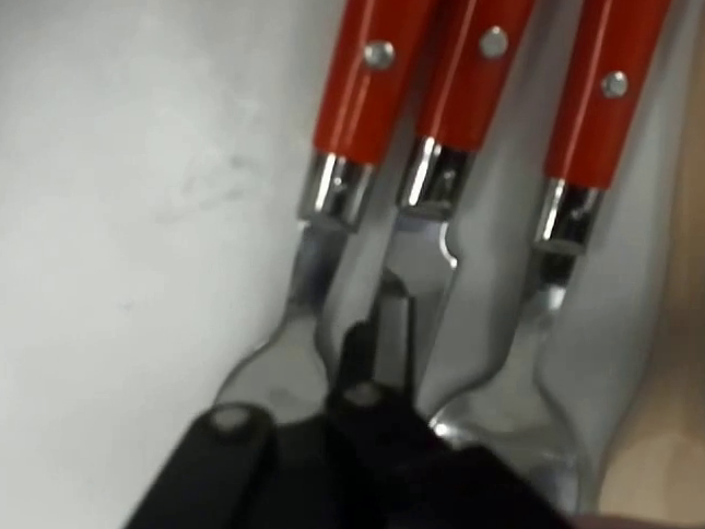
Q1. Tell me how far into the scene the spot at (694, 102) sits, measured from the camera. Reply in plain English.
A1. Judging by eye, the spot at (694, 102) is 14.6cm from the camera.

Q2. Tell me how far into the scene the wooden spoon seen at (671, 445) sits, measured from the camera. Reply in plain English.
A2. Judging by eye, the wooden spoon seen at (671, 445) is 16.7cm from the camera.

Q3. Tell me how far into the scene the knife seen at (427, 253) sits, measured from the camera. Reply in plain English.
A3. Judging by eye, the knife seen at (427, 253) is 15.8cm from the camera.

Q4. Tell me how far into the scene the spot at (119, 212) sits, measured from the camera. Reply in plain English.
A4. Judging by eye, the spot at (119, 212) is 16.1cm from the camera.

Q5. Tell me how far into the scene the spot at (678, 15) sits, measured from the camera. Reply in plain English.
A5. Judging by eye, the spot at (678, 15) is 14.6cm from the camera.

